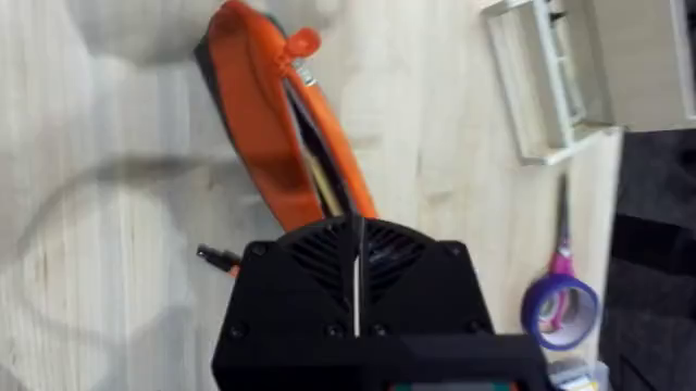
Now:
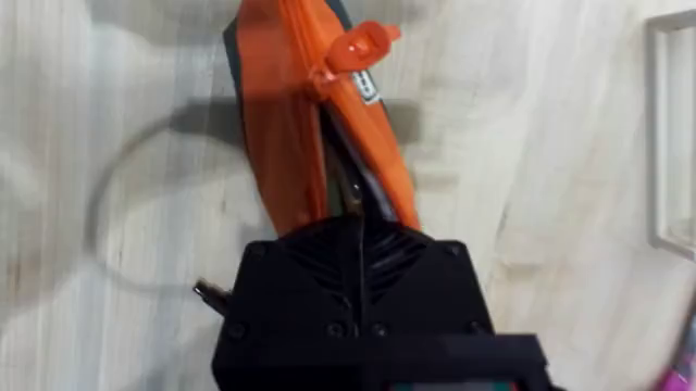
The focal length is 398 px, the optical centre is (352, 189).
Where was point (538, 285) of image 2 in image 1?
[453, 207]
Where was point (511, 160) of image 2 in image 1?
[415, 117]
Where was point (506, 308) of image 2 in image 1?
[434, 228]
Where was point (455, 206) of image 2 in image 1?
[383, 157]
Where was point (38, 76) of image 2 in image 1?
[48, 102]
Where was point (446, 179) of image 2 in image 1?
[373, 138]
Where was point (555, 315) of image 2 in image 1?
[469, 228]
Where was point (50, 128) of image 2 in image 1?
[62, 143]
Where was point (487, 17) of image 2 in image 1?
[377, 19]
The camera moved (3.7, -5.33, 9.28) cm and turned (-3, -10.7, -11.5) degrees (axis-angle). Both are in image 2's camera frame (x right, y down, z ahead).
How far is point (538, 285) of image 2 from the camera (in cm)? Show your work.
Match in image 1: (453, 207)
Lens distortion: small
Corrected for the turn = (453, 207) rotated by (3, 10.7, 11.5) degrees = (532, 216)
Shift in y = 216 - 285 = -69 px
Pixels from centre = 216 - 189 = 27 px
Depth = (focal length × move down - pixels from centre × move ahead) / shift = (398 × (-5.33) - 27 × 9.28) / (-69) = (-2121.34 - 250.56) / (-69) = -2371.9 / (-69) = 34.4 cm
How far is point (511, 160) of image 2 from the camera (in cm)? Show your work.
Match in image 1: (415, 117)
Lens distortion: small
Corrected for the turn = (415, 117) rotated by (3, 10.7, 11.5) degrees = (512, 114)
Shift in y = 114 - 160 = -46 px
Pixels from centre = 114 - 189 = -75 px
Depth = (focal length × move down - pixels from centre × move ahead) / shift = (398 × (-5.33) - (-75) × 9.28) / (-46) = (-2121.34 - (-696)) / (-46) = -1425.34 / (-46) = 31.0 cm
